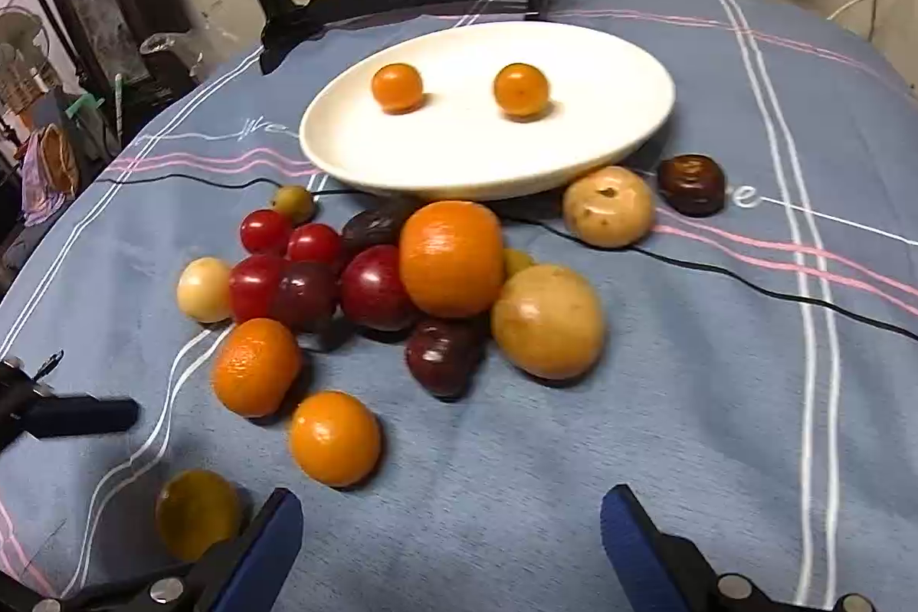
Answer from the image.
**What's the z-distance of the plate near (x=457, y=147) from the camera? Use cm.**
27.9

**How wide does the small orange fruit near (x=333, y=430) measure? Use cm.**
3.7

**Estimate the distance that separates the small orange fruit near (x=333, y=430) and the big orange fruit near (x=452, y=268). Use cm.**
7.3

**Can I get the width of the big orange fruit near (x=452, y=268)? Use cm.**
3.9

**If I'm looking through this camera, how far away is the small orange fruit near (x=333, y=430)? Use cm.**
16.9

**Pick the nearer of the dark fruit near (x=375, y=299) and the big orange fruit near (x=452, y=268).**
big orange fruit

